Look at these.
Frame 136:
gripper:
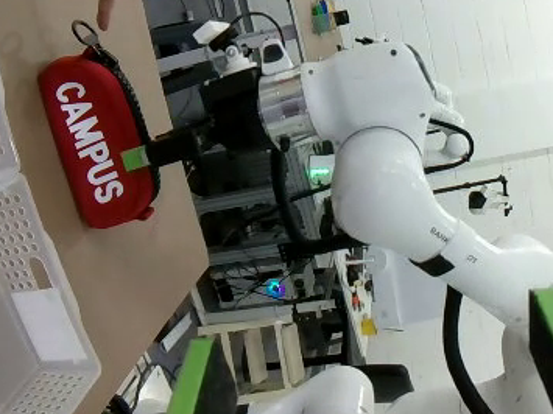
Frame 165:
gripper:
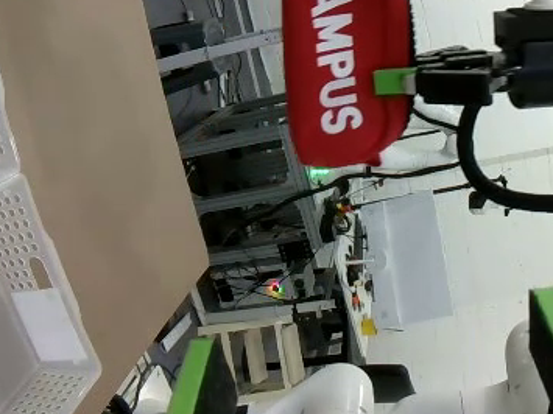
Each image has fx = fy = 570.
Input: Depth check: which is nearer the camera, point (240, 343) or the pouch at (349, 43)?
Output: pouch at (349, 43)
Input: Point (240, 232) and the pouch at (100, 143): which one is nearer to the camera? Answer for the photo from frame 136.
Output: pouch at (100, 143)
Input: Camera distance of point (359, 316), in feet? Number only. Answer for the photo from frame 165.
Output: 7.6
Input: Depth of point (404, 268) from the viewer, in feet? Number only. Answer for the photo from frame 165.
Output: 7.3
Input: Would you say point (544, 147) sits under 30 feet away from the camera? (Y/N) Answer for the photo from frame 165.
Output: Y
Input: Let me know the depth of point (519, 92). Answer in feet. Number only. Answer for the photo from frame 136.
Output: 12.9
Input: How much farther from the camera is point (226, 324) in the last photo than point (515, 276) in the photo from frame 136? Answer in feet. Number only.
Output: 7.6
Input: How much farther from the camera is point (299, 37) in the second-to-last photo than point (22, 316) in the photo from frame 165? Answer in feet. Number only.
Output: 5.9
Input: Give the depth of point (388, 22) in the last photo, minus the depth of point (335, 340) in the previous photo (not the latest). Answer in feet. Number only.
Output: -8.4
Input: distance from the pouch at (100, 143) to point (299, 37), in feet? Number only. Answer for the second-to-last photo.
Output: 6.0
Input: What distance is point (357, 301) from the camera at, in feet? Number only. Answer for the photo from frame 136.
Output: 7.7
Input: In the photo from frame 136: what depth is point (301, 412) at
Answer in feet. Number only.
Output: 2.7
